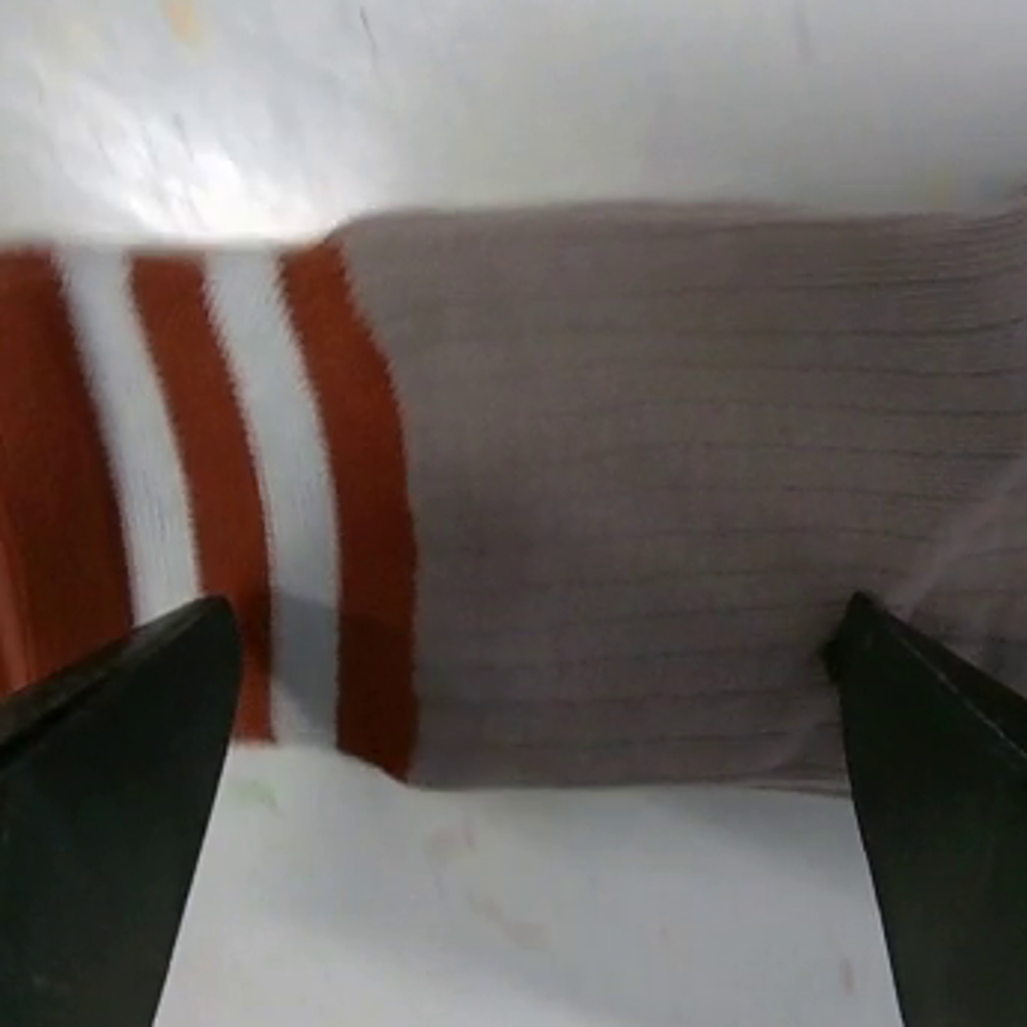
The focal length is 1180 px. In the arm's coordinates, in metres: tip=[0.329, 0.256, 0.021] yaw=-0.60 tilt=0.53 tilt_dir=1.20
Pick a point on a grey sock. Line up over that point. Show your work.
Grey sock: at (733, 498)
Spot straight below the gripper: (535, 628)
Error right in the picture ≈ 0.024 m
Error up in the picture ≈ 0.019 m
Picture right, in the arm's axes = (cos(yaw), sin(yaw)) = (cos(-0.60), sin(-0.60)) = (0.825, -0.565)
Picture up, in the arm's axes = (-sin(yaw), cos(yaw)) = (0.565, 0.825)
Move = error right · picture right + error up · picture up = 0.024 · (0.825, -0.565) + 0.019 · (0.565, 0.825) = (0.031, 0.002) m
Target = tip + move = (0.329, 0.256) + (0.031, 0.002) = (0.360, 0.258) m
Distance to move = √(0.031² + 0.002²) = 0.031 m
Already lined up (within 0.02 m)? 0.031 ≥ 0.02, so no
